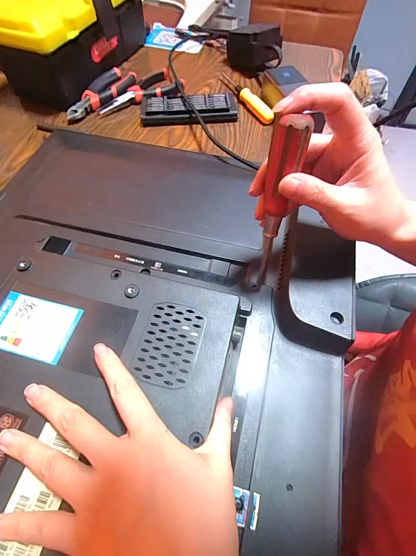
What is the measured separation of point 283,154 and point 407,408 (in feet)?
0.614

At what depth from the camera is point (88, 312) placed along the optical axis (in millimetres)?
232

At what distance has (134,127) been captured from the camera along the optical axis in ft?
1.560

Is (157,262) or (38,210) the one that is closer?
(157,262)

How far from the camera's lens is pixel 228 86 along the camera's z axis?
0.530 metres

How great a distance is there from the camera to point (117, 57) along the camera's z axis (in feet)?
1.865

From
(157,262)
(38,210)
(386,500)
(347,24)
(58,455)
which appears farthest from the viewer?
(347,24)

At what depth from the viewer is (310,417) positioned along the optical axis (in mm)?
225

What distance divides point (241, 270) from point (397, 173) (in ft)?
5.944

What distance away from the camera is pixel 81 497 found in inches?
6.03

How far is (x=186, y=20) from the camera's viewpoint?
935 mm

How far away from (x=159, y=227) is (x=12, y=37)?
34.9 centimetres

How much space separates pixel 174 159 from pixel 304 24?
101.4cm

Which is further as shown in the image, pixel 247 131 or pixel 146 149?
pixel 247 131

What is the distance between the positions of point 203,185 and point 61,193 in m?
0.167

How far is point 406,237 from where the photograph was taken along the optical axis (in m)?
0.225

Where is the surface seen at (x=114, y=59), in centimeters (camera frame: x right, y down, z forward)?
(-18.0, -41.9, 56.6)

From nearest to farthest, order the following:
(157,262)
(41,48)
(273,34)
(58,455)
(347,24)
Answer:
1. (58,455)
2. (157,262)
3. (41,48)
4. (273,34)
5. (347,24)

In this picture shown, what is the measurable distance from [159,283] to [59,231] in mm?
146

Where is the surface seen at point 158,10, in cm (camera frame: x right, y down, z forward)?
(-15.1, -82.1, 90.9)

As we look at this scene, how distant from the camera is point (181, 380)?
0.679 feet

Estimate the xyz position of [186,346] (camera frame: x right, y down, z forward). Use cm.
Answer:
(-1.6, 5.1, 21.9)

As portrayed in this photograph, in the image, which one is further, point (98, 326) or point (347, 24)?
point (347, 24)
